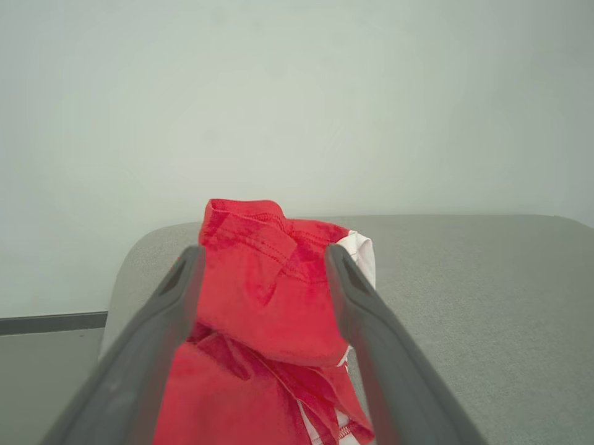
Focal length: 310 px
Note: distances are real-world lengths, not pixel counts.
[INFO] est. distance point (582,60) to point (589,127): 16 centimeters
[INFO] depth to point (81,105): 44 centimeters
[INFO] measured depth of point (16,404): 49 centimeters
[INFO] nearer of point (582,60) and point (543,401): point (543,401)
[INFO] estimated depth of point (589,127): 66 centimeters
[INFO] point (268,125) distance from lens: 52 centimeters
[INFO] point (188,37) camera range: 43 centimeters
